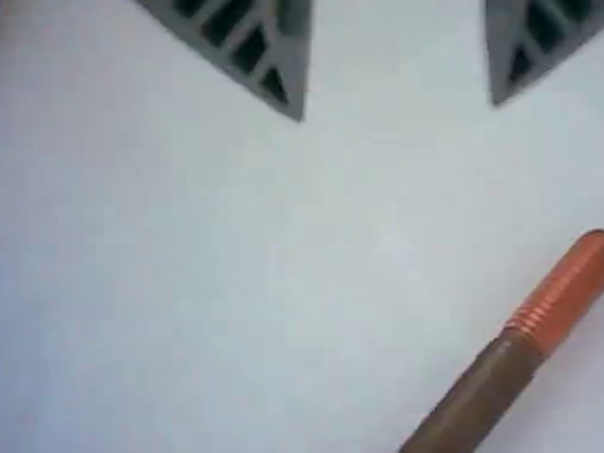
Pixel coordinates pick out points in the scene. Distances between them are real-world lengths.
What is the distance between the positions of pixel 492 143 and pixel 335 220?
68mm

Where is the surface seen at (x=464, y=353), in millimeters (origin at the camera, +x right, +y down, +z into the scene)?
(73, 57, 249)

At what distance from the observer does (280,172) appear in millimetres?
213

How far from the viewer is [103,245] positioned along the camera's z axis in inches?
8.95

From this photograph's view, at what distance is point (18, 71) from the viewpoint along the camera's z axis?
0.197m

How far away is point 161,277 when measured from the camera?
0.234 metres

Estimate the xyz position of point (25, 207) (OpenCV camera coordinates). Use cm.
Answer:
(-11.4, -0.8, 22.0)

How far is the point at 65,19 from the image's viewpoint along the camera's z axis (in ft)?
0.618

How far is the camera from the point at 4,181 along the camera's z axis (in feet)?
0.707

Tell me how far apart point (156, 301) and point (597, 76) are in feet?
0.645

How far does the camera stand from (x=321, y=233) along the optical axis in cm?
22.5

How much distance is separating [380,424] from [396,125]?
13.7 cm

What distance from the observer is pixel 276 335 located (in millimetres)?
245

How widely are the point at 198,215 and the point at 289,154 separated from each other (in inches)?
1.84

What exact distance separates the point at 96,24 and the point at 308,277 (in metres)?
0.130

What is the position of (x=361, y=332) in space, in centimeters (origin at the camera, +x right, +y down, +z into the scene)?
(2.7, 4.8, 24.6)

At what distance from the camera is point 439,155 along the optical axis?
210 millimetres

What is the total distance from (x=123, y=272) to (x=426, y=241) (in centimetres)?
13.0
